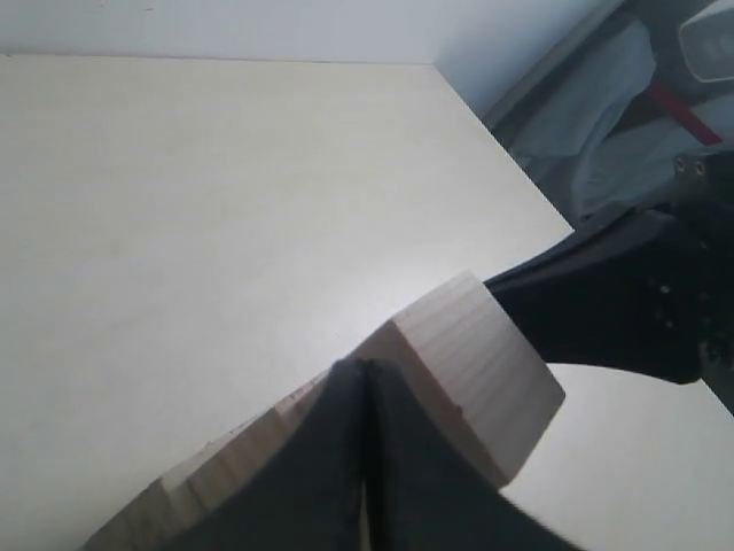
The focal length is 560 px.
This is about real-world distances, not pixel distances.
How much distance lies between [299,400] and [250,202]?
0.931 ft

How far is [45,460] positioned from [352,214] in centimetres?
31.7

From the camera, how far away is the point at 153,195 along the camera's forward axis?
0.379m

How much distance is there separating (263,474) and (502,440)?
0.085 meters

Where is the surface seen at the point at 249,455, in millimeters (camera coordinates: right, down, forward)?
(-36, 64, 179)

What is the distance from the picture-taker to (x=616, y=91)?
5.163 feet

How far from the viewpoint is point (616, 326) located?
0.187 meters

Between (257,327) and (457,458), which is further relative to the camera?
(257,327)

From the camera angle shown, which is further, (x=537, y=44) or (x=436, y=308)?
(x=537, y=44)

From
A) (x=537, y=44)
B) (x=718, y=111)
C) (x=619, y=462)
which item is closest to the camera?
(x=619, y=462)

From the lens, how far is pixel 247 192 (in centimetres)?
43.9

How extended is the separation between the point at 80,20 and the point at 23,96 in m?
0.072

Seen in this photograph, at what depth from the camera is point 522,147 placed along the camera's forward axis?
1723 mm

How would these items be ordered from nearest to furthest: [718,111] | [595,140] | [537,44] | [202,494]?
[202,494]
[537,44]
[718,111]
[595,140]

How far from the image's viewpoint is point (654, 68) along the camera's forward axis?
158.0 centimetres

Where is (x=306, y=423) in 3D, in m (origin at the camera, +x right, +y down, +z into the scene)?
(-0.009, 0.027, 0.088)

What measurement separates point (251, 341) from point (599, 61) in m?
1.505

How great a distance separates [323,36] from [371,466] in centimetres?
58.6

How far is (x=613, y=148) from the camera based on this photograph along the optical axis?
5.882ft

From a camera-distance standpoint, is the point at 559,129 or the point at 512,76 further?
the point at 559,129

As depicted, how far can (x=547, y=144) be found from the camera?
5.581ft

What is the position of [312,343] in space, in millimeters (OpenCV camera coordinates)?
(-36, 64, 386)

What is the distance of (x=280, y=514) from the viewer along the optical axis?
6.4 centimetres
